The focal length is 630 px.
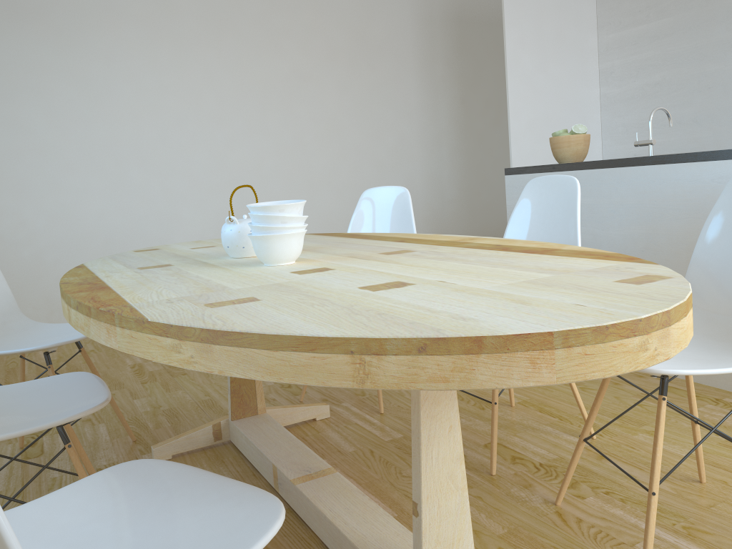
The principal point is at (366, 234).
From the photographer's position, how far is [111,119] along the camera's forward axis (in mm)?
4614

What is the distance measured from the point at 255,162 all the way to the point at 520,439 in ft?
11.6

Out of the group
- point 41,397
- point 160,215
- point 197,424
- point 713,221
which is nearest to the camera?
point 41,397

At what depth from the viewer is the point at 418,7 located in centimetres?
584

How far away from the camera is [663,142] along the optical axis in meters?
4.65

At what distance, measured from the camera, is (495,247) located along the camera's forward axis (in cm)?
164

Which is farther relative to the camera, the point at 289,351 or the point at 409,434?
the point at 409,434

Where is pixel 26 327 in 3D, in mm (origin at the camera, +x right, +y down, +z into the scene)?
(-1260, 345, 2345)

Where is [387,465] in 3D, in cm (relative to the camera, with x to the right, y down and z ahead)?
(7, 75, 206)

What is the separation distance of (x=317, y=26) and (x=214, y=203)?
1747 mm

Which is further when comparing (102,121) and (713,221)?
(102,121)

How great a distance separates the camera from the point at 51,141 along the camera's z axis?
14.5ft

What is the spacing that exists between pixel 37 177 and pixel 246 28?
6.40ft

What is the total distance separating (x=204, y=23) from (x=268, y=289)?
13.9 ft

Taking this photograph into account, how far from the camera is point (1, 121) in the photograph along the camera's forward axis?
4280mm

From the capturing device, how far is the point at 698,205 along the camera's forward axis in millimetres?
2540

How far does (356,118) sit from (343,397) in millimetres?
3316

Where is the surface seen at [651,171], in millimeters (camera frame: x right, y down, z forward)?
(1224, -268, 2711)

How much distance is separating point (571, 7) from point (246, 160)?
9.27 ft

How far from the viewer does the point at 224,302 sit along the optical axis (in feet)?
3.62

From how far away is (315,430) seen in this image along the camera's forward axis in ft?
7.86

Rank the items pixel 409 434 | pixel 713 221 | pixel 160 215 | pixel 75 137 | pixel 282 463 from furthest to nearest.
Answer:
pixel 160 215 > pixel 75 137 > pixel 409 434 > pixel 282 463 > pixel 713 221
